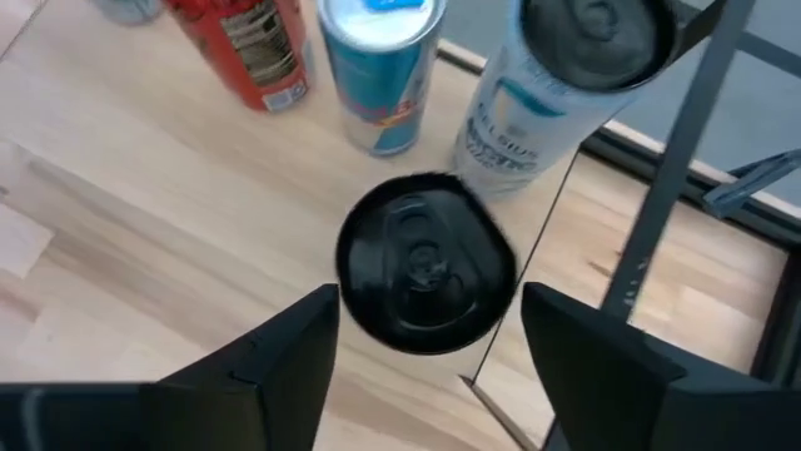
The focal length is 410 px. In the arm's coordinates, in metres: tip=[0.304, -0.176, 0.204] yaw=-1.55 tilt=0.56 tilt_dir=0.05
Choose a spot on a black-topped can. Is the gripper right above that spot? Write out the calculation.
Black-topped can: at (426, 278)
Spot straight below the gripper: (435, 297)
Offset right in the picture ≈ -0.003 m
Offset up in the picture ≈ 0.006 m
Picture right, in the arm's axes = (cos(yaw), sin(yaw)) = (cos(-1.55), sin(-1.55)) = (0.021, -1.000)
Picture up, in the arm's axes = (-sin(yaw), cos(yaw)) = (1.000, 0.021)
Move = offset right * picture right + offset up * picture up = -0.003 * (0.021, -1.000) + 0.006 * (1.000, 0.021) = (0.006, 0.003) m
Goal = tip + move = (0.304, -0.176) + (0.006, 0.003) = (0.310, -0.173) m
Distance to move = sqrt(0.006^2 + 0.003^2) = 0.007 m
Lined up (within 0.02 m)? 0.007 < 0.02, so yes
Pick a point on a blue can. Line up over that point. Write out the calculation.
Blue can: at (374, 69)
Spot straight below the gripper: (435, 297)
Offset right in the picture ≈ -0.022 m
Offset up in the picture ≈ 0.095 m
Picture right, in the arm's axes = (cos(yaw), sin(yaw)) = (cos(-1.55), sin(-1.55)) = (0.021, -1.000)
Picture up, in the arm's axes = (-sin(yaw), cos(yaw)) = (1.000, 0.021)
Move = offset right * picture right + offset up * picture up = -0.022 * (0.021, -1.000) + 0.095 * (1.000, 0.021) = (0.095, 0.024) m
Goal = tip + move = (0.304, -0.176) + (0.095, 0.024) = (0.399, -0.152) m
Distance to move = sqrt(0.095^2 + 0.024^2) = 0.098 m
Lined up already (within 0.02 m)? 0.098 >= 0.02, so no
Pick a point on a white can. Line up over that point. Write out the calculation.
White can: at (570, 87)
Spot straight below the gripper: (435, 297)
Offset right in the picture ≈ 0.046 m
Offset up in the picture ≈ 0.069 m
Picture right, in the arm's axes = (cos(yaw), sin(yaw)) = (cos(-1.55), sin(-1.55)) = (0.021, -1.000)
Picture up, in the arm's axes = (-sin(yaw), cos(yaw)) = (1.000, 0.021)
Move = offset right * picture right + offset up * picture up = 0.046 * (0.021, -1.000) + 0.069 * (1.000, 0.021) = (0.070, -0.045) m
Goal = tip + move = (0.304, -0.176) + (0.070, -0.045) = (0.374, -0.221) m
Distance to move = sqrt(0.070^2 + (-0.045)^2) = 0.083 m
Lined up already (within 0.02 m)? 0.083 >= 0.02, so no
